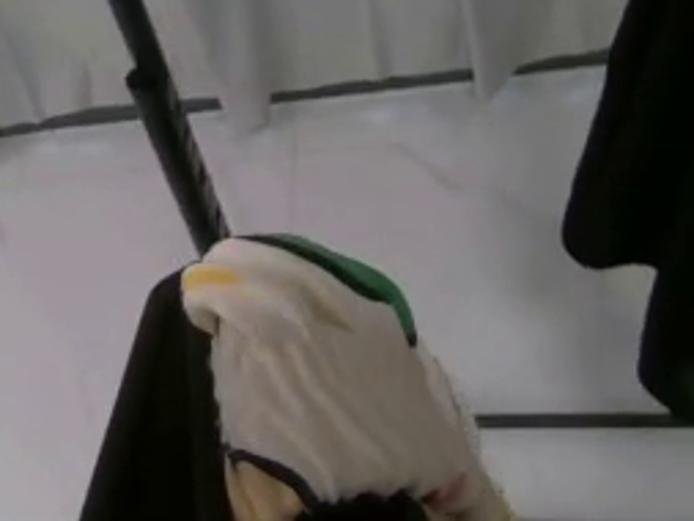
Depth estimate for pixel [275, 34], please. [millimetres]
Close to 1487 mm.

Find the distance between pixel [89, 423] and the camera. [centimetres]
That's 126.9 cm.

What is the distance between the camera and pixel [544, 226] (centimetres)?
It's 138.8 cm away.

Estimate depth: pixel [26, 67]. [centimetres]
Somewhere near 152.0 cm.

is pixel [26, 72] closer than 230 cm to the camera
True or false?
True.

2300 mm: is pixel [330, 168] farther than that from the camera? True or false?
False.

